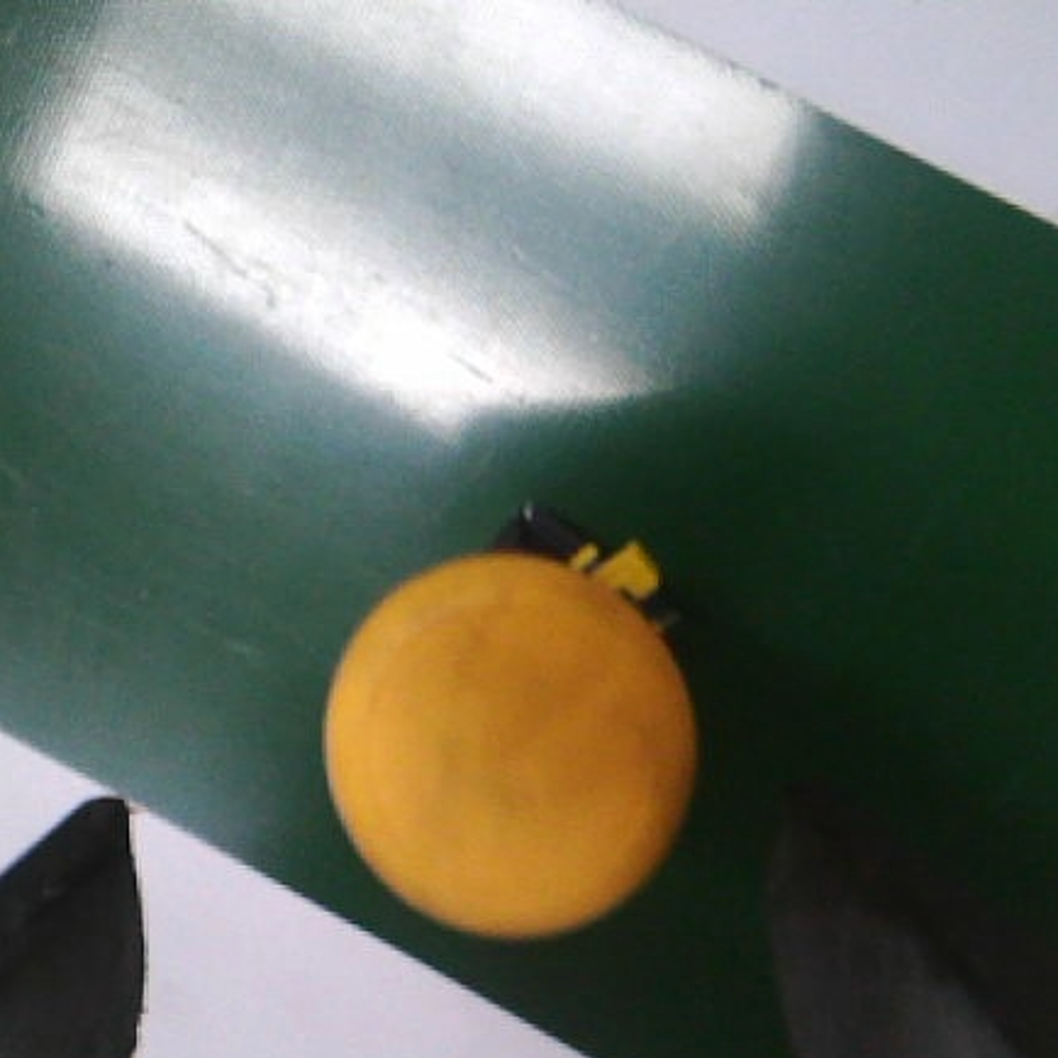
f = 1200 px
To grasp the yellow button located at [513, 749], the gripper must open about 0.041 metres.
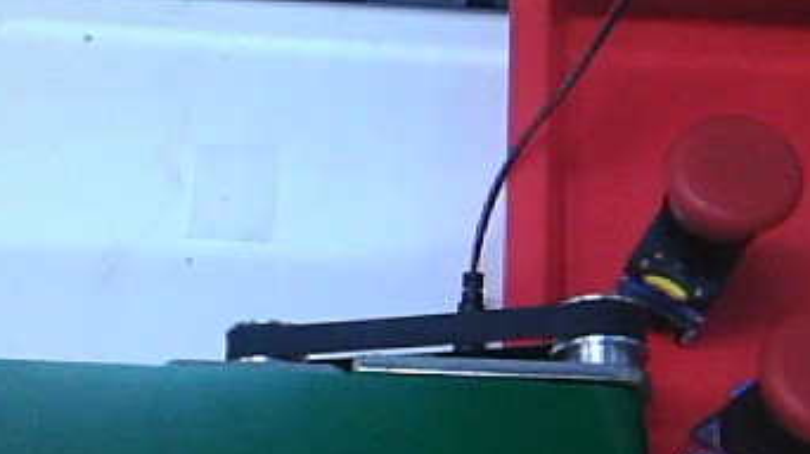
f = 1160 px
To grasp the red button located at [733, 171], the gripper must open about 0.036 metres.
